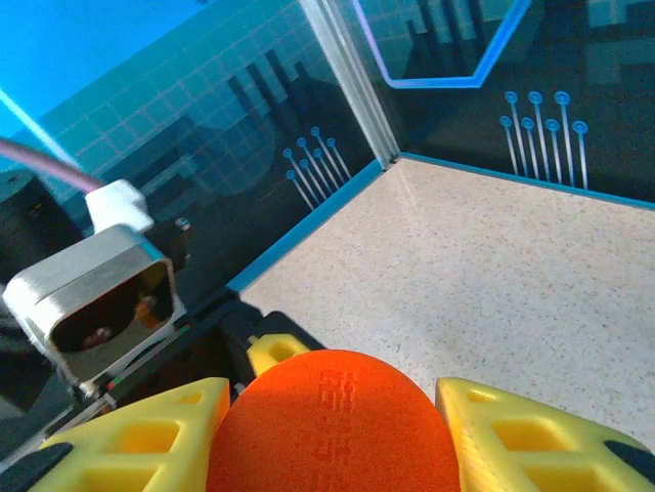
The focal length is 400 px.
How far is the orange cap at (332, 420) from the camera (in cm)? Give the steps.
Actual size ≈ 4.2 cm
Opposite edges: (223, 420), (443, 420)
Apparent size = 443 − 223 = 220 px
Distance = focal length × actual size ÷ apparent size = 400 × 4.2 ÷ 220 = 7.6 cm
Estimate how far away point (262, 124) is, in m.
0.751
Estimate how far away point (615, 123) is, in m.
0.457
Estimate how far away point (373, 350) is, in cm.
50.7
